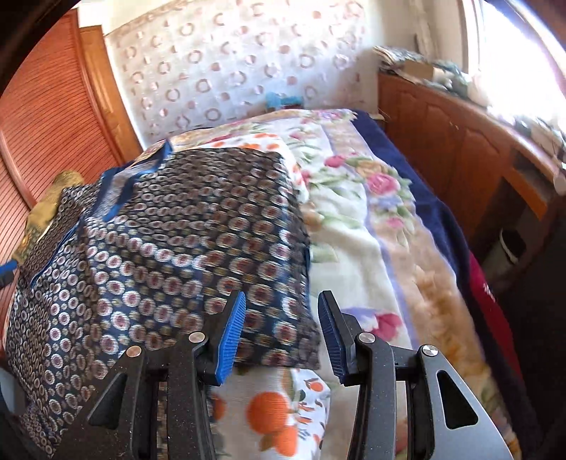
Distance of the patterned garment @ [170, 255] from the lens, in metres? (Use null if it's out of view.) Approx. 0.157m
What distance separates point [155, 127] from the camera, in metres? Approx. 1.703m
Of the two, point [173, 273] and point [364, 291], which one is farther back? Point [364, 291]
